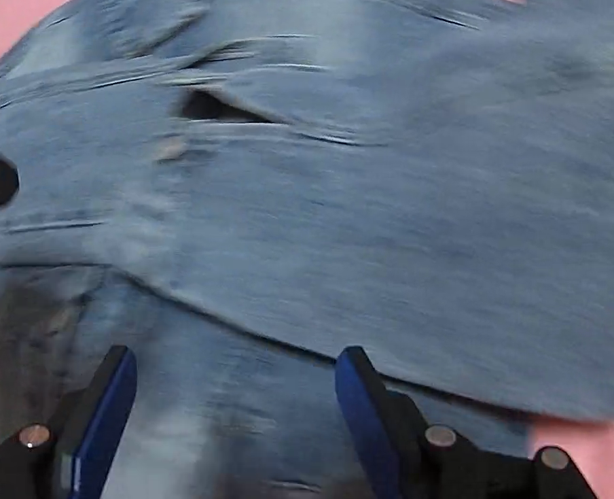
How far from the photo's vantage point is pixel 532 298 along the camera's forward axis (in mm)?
173

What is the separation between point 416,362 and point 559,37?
0.20 m

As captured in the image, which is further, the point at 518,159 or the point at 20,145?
the point at 20,145

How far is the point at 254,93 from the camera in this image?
23.8 cm

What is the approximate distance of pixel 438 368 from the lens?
0.18 m

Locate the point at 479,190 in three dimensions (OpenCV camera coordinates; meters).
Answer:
(0.086, -0.028, 0.192)

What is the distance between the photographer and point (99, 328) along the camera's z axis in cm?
22.6

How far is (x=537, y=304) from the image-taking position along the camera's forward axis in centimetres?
17.2

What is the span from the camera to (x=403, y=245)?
0.641ft

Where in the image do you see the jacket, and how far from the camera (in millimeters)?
(370, 184), 207 millimeters

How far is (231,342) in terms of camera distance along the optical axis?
204 millimetres

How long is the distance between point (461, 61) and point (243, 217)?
6.05 inches

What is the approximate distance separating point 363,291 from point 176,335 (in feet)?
0.33

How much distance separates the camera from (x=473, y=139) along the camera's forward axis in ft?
0.65

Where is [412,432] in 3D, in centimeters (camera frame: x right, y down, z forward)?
(2.5, 4.0, 8.5)

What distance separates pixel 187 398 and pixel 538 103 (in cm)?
24.3

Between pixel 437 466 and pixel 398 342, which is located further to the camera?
pixel 398 342
